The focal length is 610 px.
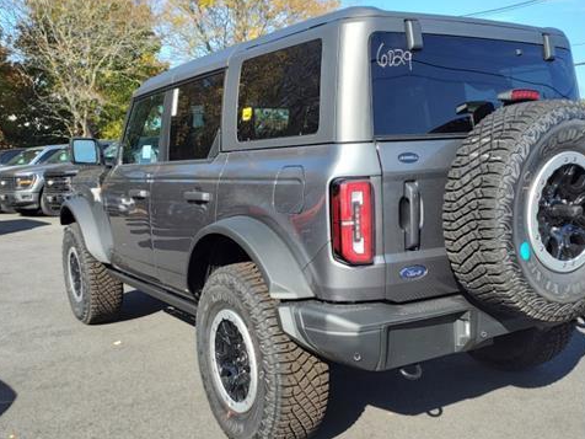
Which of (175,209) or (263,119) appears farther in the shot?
(175,209)

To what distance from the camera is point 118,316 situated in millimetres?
5564

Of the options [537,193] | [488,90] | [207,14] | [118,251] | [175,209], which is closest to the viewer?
[537,193]

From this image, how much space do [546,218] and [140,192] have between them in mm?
2697

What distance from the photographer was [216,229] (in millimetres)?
3080

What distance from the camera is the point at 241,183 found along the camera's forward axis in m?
3.07

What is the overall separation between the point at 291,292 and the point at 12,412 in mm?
2160

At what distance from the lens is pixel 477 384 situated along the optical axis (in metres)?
3.73

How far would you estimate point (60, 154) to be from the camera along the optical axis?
16437 millimetres

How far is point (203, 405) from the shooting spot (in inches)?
143

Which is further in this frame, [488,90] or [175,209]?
[175,209]

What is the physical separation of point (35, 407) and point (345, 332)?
2.34 metres

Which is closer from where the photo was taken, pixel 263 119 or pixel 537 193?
pixel 537 193

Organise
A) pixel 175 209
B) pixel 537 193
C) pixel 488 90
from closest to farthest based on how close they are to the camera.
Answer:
pixel 537 193
pixel 488 90
pixel 175 209

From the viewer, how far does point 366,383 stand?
383 centimetres

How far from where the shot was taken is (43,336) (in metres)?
5.24

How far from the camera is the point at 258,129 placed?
10.3ft

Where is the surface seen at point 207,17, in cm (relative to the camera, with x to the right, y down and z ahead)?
(-364, -865, 2674)

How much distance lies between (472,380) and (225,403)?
5.38 feet

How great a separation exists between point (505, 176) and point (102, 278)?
3.77 metres

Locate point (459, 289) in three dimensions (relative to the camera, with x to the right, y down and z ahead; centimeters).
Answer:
(75, 31, 269)

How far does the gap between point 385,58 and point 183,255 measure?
1.72m

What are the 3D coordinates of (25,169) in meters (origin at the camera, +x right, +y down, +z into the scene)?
(-6.44, -1.21, 15.14)
